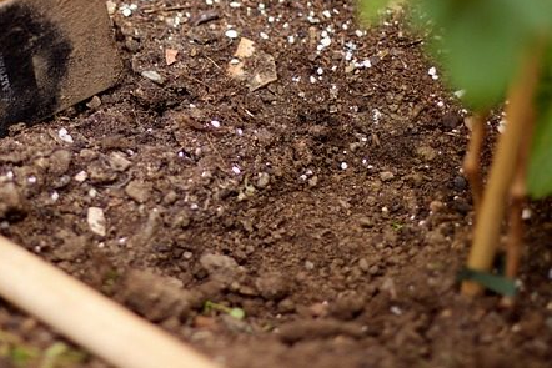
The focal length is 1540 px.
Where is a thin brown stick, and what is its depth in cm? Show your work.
Location: (503, 172)
Endpoints: (471, 295), (538, 45)
Span in pixels = sqrt((538 - 471)^2 + (295 - 45)^2) = 259 px
Real span ≈ 17.4 cm
Depth = focal length * real span / span in pixels = 1540 * 17.4 / 259 = 103.5 cm
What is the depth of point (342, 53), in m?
1.373
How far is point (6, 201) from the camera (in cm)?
117.0
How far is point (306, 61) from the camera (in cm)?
136.3
